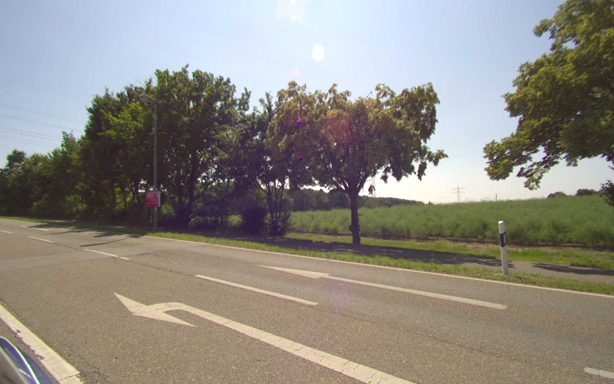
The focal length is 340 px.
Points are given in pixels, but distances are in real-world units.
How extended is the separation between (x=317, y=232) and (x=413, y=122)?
15958 mm

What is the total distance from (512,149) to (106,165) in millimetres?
25716

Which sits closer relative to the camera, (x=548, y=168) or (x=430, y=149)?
(x=548, y=168)

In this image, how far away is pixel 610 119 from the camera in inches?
302

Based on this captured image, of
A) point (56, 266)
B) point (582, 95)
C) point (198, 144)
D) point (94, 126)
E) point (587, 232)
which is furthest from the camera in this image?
point (94, 126)

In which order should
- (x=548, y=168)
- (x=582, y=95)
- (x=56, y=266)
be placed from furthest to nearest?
1. (x=548, y=168)
2. (x=582, y=95)
3. (x=56, y=266)

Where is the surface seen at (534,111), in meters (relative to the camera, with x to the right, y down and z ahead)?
(6.03, -2.08, 9.25)

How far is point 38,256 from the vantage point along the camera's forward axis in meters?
9.39

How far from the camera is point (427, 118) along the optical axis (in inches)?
596

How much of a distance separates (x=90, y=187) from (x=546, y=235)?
36.7m

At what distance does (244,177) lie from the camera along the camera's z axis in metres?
18.2

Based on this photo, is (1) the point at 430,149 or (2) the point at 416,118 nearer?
(2) the point at 416,118

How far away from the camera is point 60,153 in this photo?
42.8 m

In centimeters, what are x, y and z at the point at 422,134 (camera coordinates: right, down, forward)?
(534, -256, 1603)

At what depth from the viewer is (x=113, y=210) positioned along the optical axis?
103 feet

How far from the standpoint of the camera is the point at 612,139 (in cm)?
779

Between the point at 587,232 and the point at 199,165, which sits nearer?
the point at 587,232

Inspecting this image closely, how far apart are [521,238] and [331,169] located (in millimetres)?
10759

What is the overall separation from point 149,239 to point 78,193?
32.1 meters

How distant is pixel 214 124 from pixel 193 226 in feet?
21.9

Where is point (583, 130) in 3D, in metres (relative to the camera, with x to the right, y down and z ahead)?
(6.56, -1.41, 8.31)

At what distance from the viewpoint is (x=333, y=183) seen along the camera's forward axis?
16087 mm

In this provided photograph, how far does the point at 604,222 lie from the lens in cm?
1847
